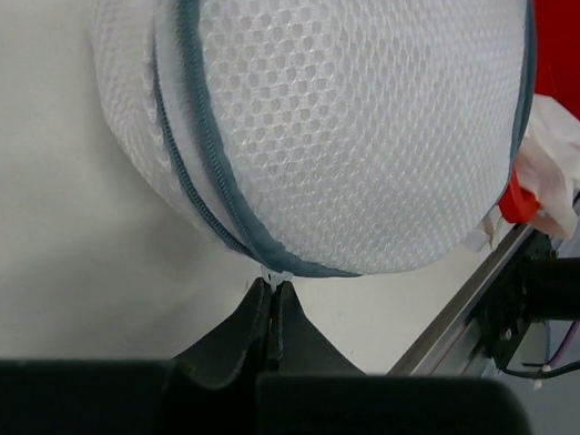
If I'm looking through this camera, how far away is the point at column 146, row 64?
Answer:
Looks like 4.1 in.
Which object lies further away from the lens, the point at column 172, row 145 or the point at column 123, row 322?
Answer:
the point at column 123, row 322
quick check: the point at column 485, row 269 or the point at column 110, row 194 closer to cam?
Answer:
The point at column 110, row 194 is closest.
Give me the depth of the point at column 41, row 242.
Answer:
Approximately 6.5 in.
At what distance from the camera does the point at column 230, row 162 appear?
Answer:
Close to 4.0 in.
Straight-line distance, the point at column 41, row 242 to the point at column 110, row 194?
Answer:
About 1.3 in.
